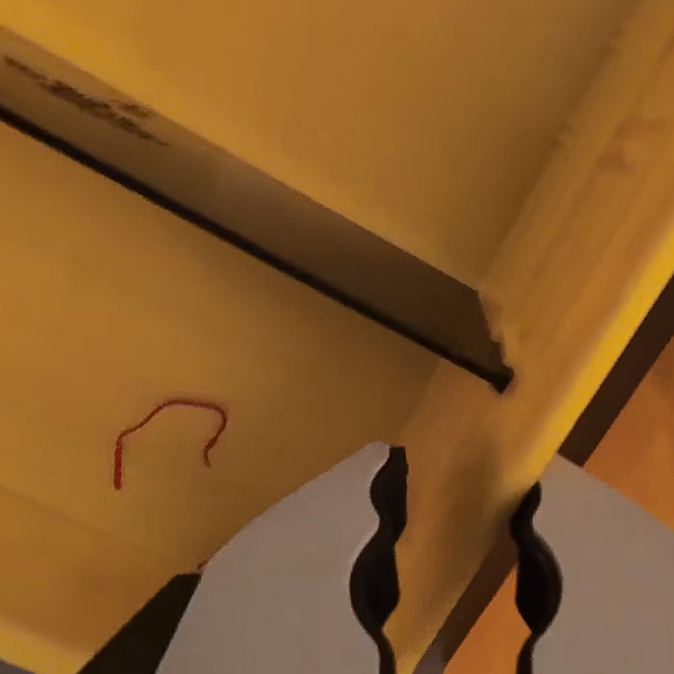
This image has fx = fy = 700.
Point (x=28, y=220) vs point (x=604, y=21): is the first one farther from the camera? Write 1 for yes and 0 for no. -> 1
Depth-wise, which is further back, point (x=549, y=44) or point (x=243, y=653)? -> point (x=549, y=44)
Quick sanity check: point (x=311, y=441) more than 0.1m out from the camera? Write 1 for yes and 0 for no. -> 1
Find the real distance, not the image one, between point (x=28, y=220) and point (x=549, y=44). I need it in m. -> 0.150
